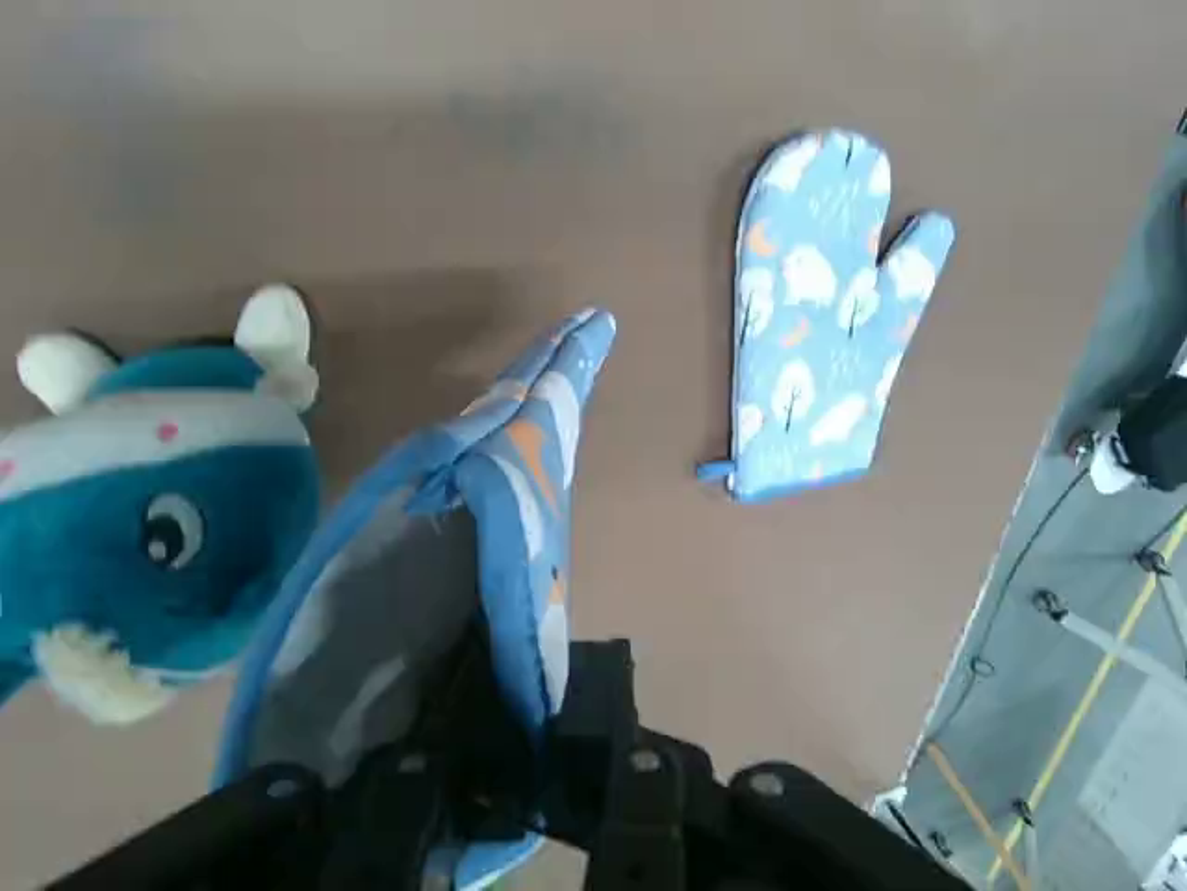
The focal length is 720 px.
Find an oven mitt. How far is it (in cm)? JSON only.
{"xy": [826, 310], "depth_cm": 48.9}
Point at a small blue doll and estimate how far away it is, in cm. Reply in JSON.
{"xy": [158, 502], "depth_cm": 24.7}
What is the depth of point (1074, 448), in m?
1.96
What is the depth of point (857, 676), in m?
0.76
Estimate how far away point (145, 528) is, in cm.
24.4
